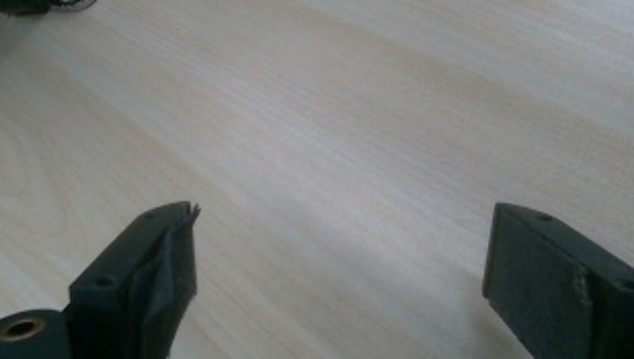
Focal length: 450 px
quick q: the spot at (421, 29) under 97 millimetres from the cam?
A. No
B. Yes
A. No
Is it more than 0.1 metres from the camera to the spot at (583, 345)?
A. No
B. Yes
A. No
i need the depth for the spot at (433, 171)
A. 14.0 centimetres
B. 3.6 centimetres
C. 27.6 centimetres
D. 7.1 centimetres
A. 14.0 centimetres
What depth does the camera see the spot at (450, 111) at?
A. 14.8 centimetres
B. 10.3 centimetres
A. 14.8 centimetres
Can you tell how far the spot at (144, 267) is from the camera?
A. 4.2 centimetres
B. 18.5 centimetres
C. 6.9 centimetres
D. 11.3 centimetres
C. 6.9 centimetres
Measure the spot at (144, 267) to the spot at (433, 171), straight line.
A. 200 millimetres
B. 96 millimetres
B. 96 millimetres
